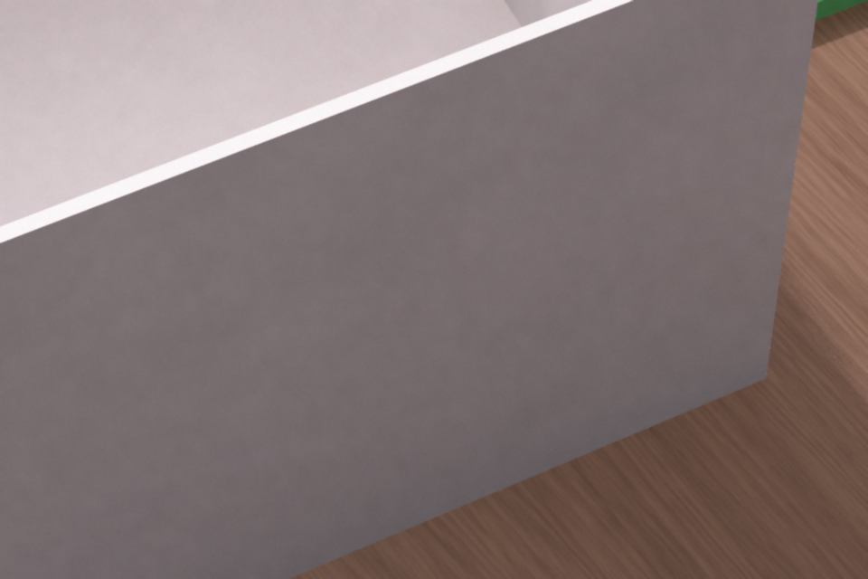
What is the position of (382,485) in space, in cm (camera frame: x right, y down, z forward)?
(-1.6, 6.0, 106.5)

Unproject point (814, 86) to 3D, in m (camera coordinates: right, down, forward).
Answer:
(0.131, -0.070, 1.197)

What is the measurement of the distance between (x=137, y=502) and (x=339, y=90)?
0.23m

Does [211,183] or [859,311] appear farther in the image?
[859,311]

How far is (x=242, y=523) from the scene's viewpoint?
1044 millimetres

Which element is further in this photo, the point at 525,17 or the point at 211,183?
the point at 525,17

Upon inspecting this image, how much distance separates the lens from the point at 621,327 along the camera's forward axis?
1.06 metres

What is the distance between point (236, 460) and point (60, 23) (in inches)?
9.92

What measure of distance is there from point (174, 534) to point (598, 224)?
156 millimetres

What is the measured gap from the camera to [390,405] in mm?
1032

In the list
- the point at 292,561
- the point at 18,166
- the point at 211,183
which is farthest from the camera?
the point at 18,166

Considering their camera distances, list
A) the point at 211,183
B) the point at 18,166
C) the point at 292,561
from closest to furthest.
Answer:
the point at 211,183 → the point at 292,561 → the point at 18,166

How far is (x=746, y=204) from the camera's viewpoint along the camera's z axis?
1038 millimetres

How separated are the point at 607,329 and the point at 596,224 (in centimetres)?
5.7

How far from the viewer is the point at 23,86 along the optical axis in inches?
46.98

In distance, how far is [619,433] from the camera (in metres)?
1.11

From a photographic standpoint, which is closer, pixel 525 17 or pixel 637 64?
pixel 637 64

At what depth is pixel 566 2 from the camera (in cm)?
115.6

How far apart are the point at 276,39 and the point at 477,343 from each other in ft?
0.71

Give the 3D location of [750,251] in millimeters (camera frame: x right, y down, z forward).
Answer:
(97, -12, 1060)

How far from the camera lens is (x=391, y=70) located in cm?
119.7

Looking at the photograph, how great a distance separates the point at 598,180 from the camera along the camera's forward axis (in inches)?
39.01

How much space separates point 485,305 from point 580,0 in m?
0.17
